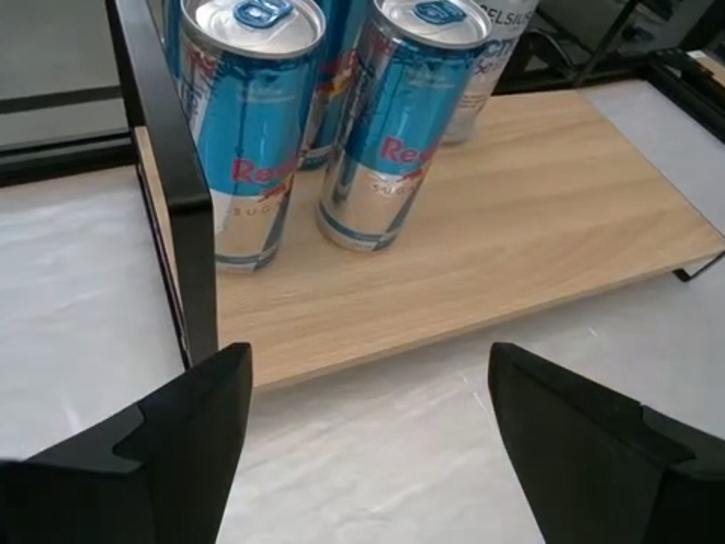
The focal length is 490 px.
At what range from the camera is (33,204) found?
1.003 feet

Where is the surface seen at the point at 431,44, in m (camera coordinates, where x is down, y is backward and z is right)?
(-0.087, -0.189, 0.026)

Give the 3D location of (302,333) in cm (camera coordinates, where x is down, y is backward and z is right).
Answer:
(3.2, -25.1, -3.1)

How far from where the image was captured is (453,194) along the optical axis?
34.1cm

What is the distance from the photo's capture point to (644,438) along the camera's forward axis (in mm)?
67

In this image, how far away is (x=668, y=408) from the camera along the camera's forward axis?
0.343 meters

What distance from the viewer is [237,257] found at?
24.4cm

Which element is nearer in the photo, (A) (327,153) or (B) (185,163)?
(B) (185,163)

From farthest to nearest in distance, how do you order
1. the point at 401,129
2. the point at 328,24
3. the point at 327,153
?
1. the point at 327,153
2. the point at 328,24
3. the point at 401,129

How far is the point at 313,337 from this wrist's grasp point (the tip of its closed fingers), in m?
0.144

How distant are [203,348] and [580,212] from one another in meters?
0.297

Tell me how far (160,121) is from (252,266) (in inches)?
5.49

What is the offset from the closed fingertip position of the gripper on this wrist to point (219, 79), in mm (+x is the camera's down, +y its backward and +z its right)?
(-86, -54, -50)

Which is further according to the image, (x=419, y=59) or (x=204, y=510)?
(x=419, y=59)

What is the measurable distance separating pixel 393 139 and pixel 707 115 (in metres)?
0.538

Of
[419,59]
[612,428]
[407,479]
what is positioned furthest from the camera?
[407,479]

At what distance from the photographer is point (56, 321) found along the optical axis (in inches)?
10.47

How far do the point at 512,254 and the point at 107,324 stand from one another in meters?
0.252

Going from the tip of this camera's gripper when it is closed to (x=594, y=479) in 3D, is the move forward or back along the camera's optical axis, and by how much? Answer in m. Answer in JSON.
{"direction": "back", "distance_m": 0.036}

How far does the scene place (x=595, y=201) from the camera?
37.8 centimetres

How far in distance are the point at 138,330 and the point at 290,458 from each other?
11.5 centimetres

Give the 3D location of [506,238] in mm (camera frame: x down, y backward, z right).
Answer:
(-22, -330, 94)

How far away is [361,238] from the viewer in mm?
278

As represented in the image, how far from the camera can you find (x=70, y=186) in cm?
32.1

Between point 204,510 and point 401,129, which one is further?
point 401,129

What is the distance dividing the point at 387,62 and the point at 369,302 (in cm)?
12.5

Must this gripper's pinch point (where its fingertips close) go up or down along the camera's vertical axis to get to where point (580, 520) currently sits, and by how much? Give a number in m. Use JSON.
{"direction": "down", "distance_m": 0.018}
